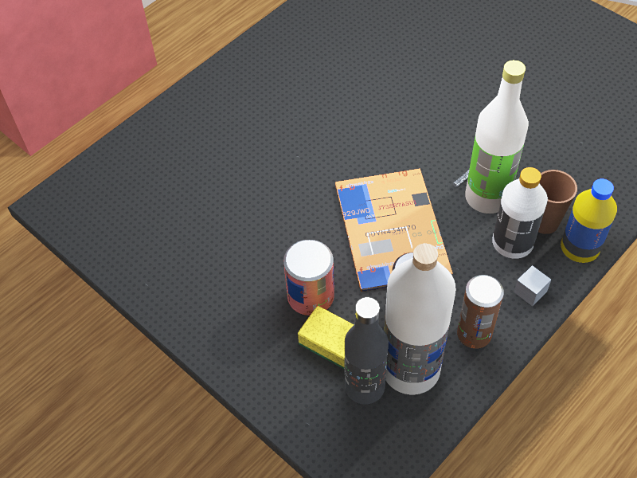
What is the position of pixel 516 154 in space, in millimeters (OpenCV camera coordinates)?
(306, -131, 1394)

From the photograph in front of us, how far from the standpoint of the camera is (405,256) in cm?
132.1

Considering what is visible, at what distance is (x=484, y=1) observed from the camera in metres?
1.81

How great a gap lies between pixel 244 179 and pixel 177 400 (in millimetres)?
701

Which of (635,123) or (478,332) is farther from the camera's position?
(635,123)

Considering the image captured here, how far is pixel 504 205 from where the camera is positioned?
4.522 feet

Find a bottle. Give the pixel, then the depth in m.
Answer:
[520,215], 1.364 m

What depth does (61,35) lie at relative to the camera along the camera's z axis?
230.4 centimetres

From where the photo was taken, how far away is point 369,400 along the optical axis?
1313mm

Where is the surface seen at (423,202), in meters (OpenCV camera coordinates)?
(0.176, -0.061, 1.516)

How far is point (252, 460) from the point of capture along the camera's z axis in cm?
196.4

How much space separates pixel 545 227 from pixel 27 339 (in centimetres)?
129.0

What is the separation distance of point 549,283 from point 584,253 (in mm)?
86

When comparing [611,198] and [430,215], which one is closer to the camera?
[611,198]

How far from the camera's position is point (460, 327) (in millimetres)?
1347

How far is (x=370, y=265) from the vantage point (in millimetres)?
1448

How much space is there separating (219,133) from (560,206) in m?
0.62
